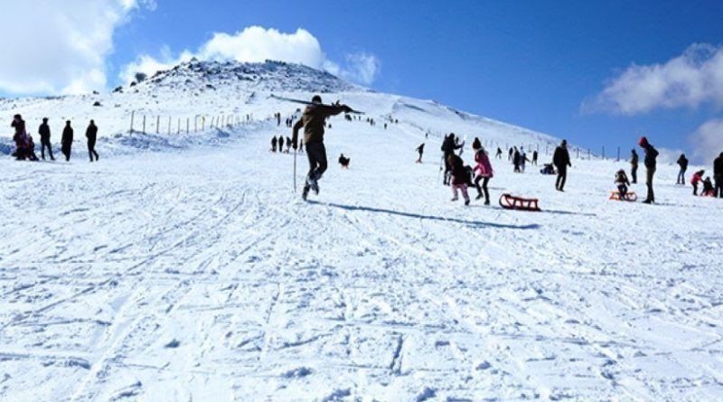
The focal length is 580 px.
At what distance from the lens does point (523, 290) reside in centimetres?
519

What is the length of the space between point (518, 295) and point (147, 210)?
20.1 feet

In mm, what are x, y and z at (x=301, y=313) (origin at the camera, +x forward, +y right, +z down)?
(4203, -434, 810)

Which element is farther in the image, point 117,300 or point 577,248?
point 577,248

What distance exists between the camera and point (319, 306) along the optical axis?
4379mm

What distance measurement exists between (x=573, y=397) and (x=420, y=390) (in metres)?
0.79

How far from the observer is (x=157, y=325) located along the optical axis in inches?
150

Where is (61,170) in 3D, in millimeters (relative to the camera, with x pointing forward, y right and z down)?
(15203, -7854, -803)

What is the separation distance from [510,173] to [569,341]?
89.2ft

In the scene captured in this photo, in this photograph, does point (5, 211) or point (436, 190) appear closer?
point (5, 211)

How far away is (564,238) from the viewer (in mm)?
8609

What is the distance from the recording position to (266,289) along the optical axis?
4.81 meters

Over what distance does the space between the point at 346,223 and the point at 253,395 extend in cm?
601

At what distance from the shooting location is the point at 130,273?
5168 mm

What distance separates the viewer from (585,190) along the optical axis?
20.7 meters

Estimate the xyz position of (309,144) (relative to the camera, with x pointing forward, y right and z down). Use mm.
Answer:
(11016, -984, -1078)

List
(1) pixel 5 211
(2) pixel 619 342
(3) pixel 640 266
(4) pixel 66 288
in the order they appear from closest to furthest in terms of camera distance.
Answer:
(2) pixel 619 342 → (4) pixel 66 288 → (3) pixel 640 266 → (1) pixel 5 211

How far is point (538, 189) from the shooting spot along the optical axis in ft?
64.9

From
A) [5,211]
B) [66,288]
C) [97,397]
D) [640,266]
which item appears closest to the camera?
[97,397]

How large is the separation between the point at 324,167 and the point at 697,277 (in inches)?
262

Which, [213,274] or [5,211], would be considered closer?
[213,274]

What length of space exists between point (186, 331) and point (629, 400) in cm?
262

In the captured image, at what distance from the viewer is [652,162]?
53.0 ft
